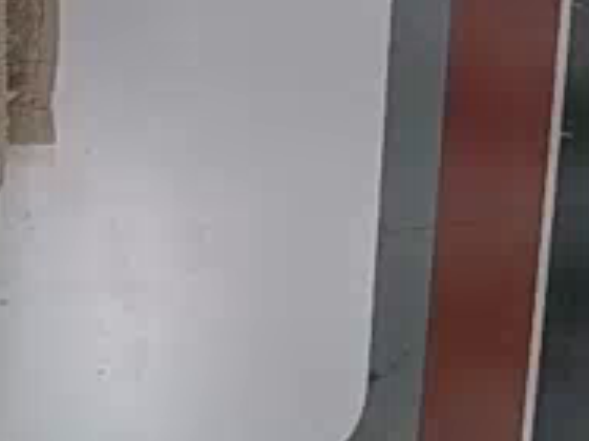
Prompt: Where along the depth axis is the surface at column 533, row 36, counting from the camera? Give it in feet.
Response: 8.5

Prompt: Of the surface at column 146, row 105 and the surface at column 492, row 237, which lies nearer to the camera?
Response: surface at column 146, row 105

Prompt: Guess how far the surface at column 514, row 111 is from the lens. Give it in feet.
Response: 8.3

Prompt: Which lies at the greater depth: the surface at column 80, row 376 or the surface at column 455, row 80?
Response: surface at column 455, row 80

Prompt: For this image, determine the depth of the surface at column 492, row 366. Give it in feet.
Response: 8.7

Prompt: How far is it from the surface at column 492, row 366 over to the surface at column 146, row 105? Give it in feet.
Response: 8.3

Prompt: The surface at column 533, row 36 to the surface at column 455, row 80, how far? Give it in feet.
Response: 2.0

